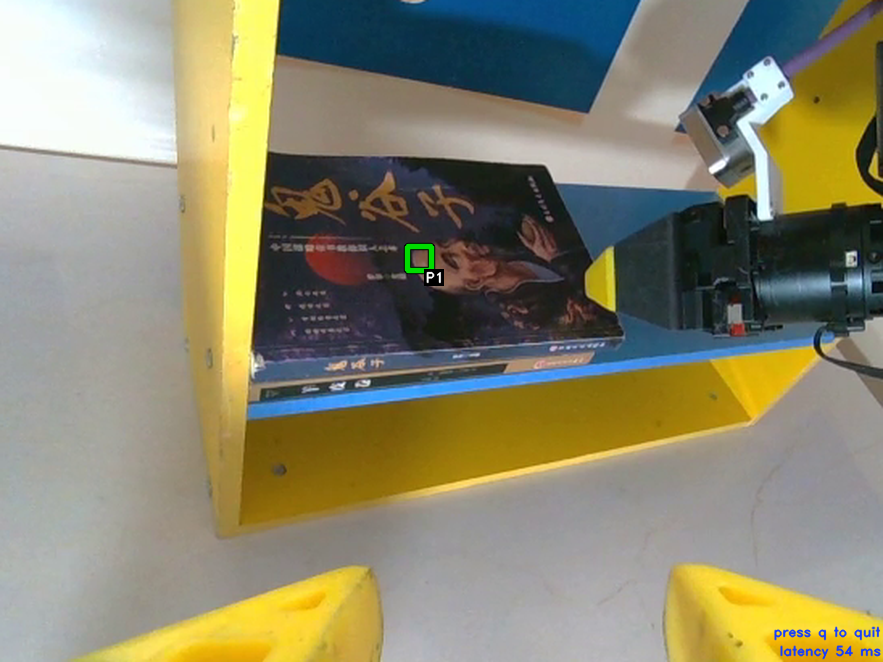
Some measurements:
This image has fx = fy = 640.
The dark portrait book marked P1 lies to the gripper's left.
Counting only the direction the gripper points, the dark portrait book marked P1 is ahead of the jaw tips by 28 cm.
